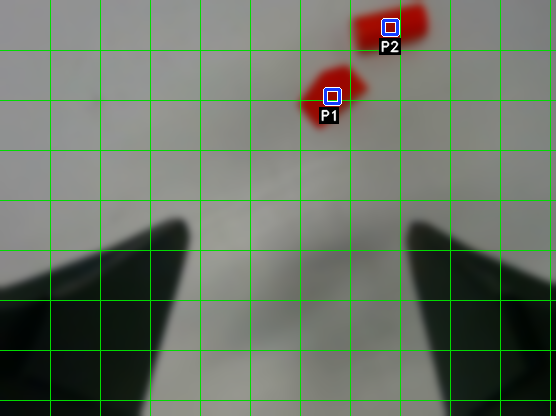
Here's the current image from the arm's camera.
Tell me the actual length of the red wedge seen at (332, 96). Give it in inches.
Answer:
1.8 inches.
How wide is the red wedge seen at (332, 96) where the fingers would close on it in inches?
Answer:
1.1 inches.
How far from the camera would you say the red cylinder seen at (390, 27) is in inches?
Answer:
10.5 inches.
